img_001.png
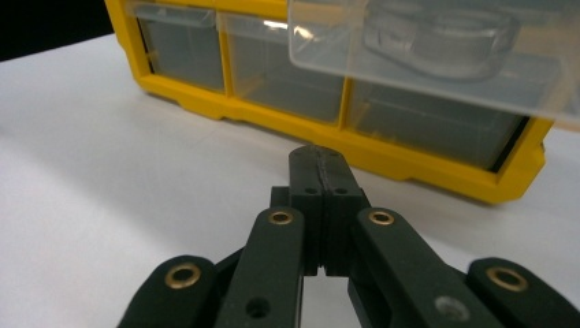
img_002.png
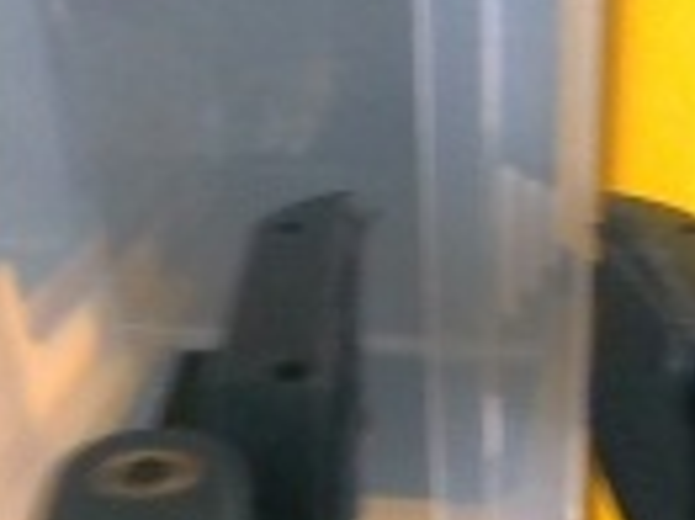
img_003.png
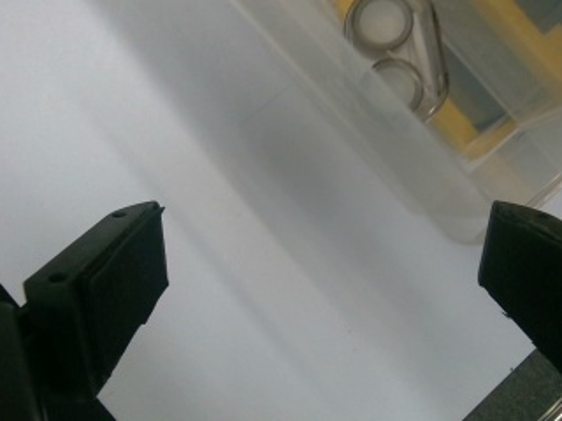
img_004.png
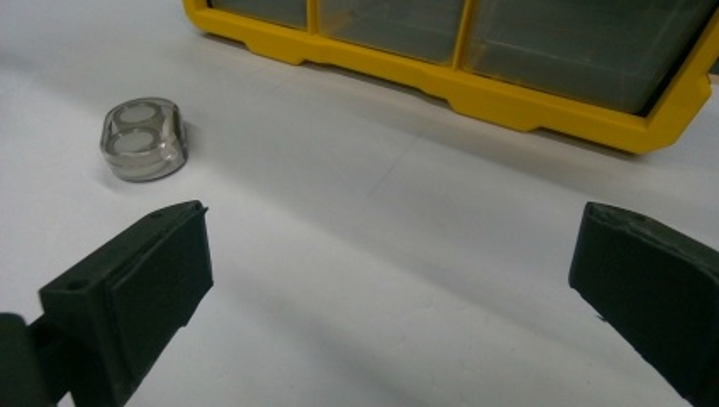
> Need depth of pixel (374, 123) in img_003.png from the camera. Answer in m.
About 0.296 m
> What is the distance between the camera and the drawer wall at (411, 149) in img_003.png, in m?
About 0.296 m
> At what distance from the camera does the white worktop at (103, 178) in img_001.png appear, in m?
About 0.239 m
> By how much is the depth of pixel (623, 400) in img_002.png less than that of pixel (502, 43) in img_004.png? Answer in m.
0.138 m
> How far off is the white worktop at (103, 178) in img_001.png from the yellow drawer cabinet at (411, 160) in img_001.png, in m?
About 0.243 m
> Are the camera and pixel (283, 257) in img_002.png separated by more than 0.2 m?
No
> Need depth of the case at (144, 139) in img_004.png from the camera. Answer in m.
About 0.197 m
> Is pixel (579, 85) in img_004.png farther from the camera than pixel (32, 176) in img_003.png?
No
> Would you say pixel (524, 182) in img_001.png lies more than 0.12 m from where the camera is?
Yes
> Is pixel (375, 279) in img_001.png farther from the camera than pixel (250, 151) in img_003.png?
No
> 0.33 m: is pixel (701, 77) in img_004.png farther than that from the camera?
No
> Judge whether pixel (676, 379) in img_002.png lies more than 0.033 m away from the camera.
Yes
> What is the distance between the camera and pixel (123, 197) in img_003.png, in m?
About 0.289 m
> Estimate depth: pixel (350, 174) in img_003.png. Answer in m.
About 0.294 m
